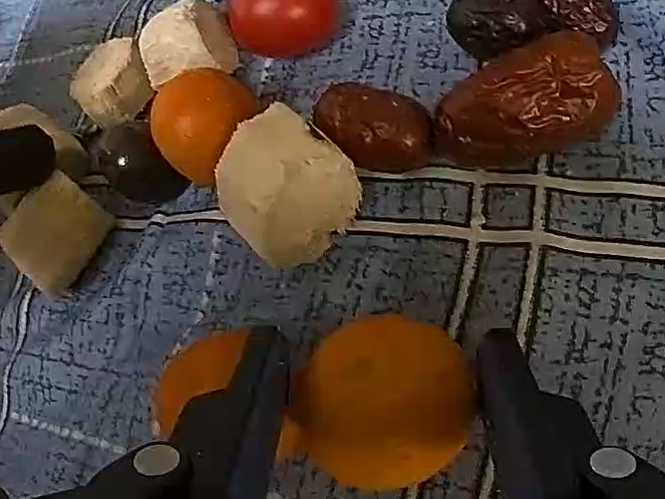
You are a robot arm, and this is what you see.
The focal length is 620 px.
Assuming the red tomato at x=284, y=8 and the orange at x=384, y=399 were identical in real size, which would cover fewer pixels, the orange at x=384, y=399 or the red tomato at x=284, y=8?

the red tomato

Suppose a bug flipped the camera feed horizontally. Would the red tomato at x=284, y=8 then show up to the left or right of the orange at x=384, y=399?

right

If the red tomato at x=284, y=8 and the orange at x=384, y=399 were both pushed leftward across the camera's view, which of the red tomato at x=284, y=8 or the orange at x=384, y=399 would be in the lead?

the red tomato

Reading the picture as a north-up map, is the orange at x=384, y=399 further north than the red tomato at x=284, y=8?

no

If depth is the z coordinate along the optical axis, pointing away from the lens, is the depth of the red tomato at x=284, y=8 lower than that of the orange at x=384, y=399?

no

